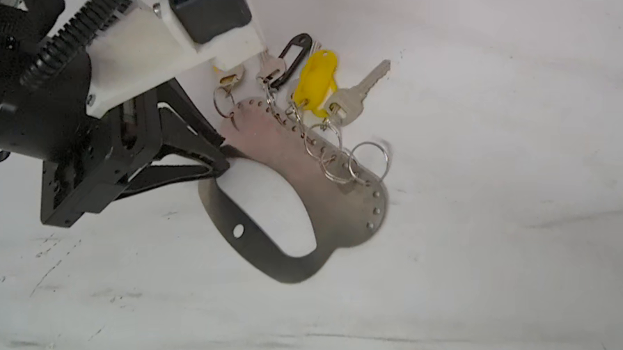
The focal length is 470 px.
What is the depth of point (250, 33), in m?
0.23
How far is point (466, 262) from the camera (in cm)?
23.4
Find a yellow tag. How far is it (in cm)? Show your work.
Location: (314, 89)
Endpoints: (308, 109), (327, 50)
Span in the image = √((327 − 308)² + (109 − 50)²) = 62 px
Real span ≈ 4.3 cm
Distance from the camera = focal length × real span / span in the image = 470 × 4.3 / 62 = 32.6 cm
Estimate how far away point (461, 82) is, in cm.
28.7
